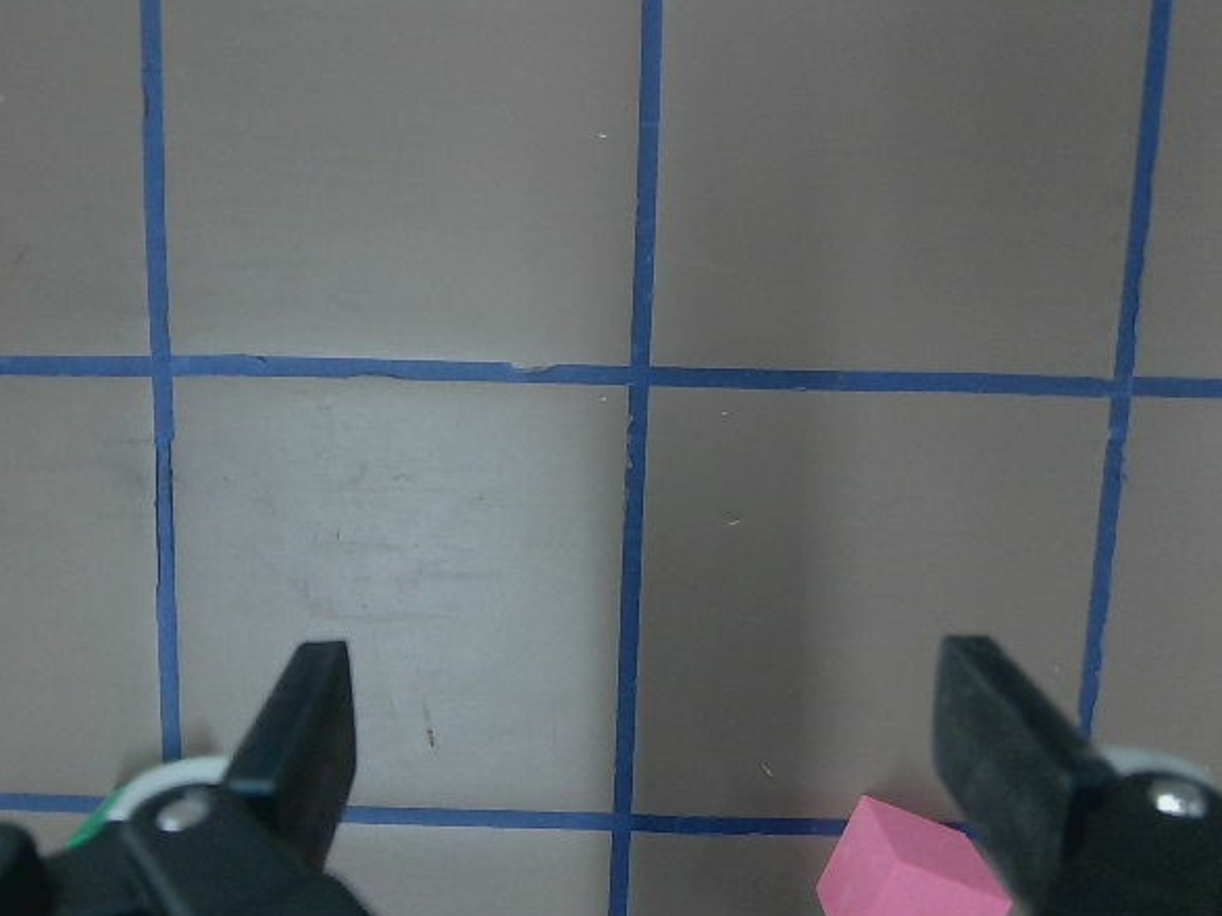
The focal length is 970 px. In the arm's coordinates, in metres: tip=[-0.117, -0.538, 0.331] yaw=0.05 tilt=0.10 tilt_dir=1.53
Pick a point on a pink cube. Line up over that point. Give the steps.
Pink cube: at (900, 869)
Going straight down, the gripper lands at: (606, 428)
Offset right in the picture ≈ 0.132 m
Offset up in the picture ≈ -0.199 m
Picture right, in the arm's axes = (cos(yaw), sin(yaw)) = (cos(0.05), sin(0.05)) = (0.999, 0.050)
Picture up, in the arm's axes = (-sin(yaw), cos(yaw)) = (-0.050, 0.999)
Move = offset right × picture right + offset up × picture up = 0.132 × (0.999, 0.050) + (-0.199) × (-0.050, 0.999) = (0.142, -0.192) m
Goal = tip + move = (-0.117, -0.538) + (0.142, -0.192) = (0.025, -0.730) m
Length of the move = √(0.142² + (-0.192)²) = 0.239 m
Lined up before moving (within 0.02 m)? 0.239 ≥ 0.02, so no
